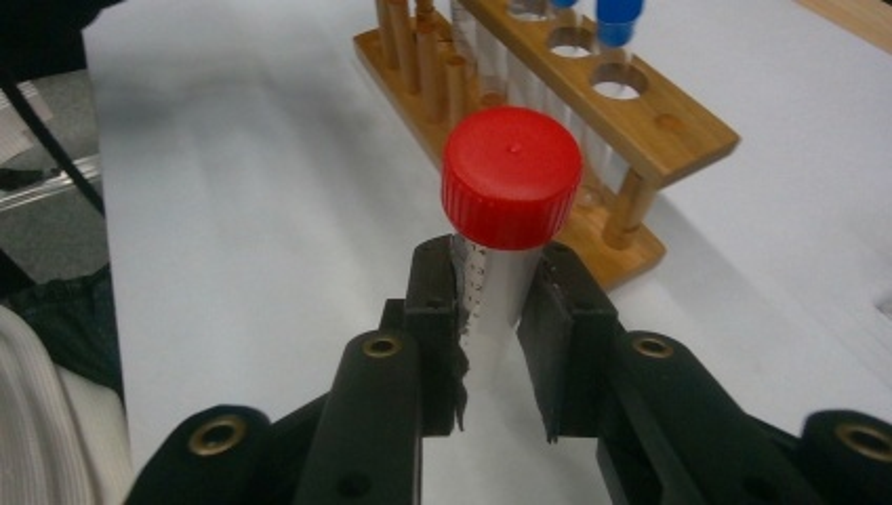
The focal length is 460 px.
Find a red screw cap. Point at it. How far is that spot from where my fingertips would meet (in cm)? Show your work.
Where the fingertips would meet: pixel (481, 278), depth ~ 11.2 cm
Red screw cap: pixel (512, 158), depth ~ 6.0 cm
Forward = object depth - fingertip depth = 6.0 - 11.2 = -5.2 cm
Right of the fingertips ~ 0.0 cm
Down from the fingertips ~ -1.9 cm
Straight-line distance = sqrt(forward**2 + right**2 + down**2) = sqrt((-5.2)**2 + 0.0**2 + (-1.9)**2) = 5.5 cm
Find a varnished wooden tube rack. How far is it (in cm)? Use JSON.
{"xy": [667, 135], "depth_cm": 15.9}
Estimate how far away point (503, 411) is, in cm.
19.4
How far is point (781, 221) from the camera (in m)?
0.241
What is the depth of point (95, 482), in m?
0.227
